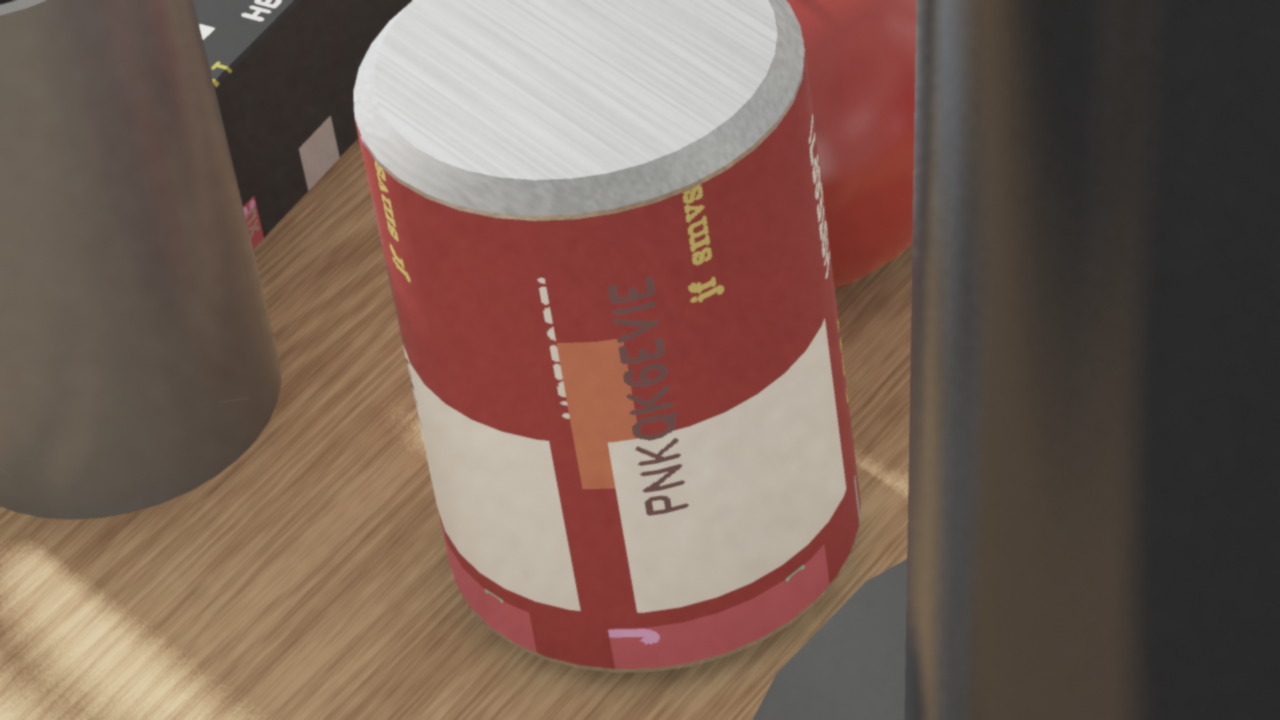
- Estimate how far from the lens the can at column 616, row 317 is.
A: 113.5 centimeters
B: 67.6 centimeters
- B
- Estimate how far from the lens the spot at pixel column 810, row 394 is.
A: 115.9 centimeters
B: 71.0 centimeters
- B
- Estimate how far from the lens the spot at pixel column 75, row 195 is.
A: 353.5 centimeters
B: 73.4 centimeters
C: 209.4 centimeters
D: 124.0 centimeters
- B
